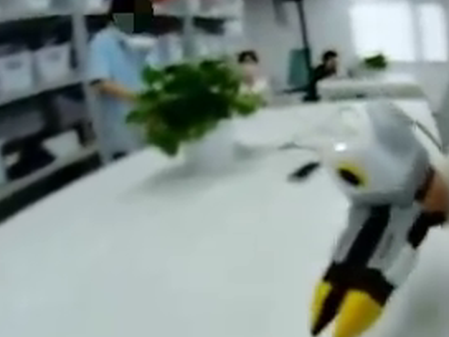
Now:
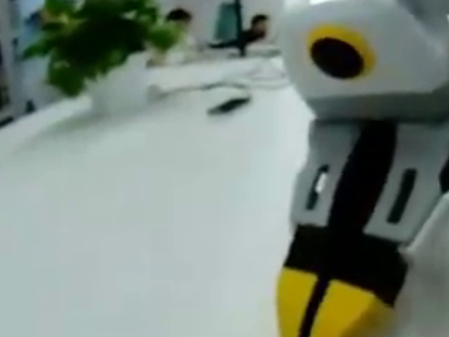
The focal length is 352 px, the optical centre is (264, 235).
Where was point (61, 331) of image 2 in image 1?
out of view
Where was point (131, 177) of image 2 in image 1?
[232, 237]
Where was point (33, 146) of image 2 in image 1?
[139, 196]
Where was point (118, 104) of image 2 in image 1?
[208, 162]
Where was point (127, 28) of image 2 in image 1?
[216, 100]
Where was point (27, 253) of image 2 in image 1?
[163, 291]
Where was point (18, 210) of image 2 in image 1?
[146, 257]
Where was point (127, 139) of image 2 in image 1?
[223, 199]
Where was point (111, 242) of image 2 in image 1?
[225, 286]
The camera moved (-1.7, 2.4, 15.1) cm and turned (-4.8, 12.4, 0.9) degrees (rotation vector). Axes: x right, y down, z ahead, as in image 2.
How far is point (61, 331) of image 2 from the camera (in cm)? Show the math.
In image 1: out of view, so can't triangulate
Depth ≈ 18.0 cm
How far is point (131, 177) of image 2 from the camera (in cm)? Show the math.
In image 1: (232, 237)
Lens distortion: too large to triangulate
Depth ≈ 37.1 cm
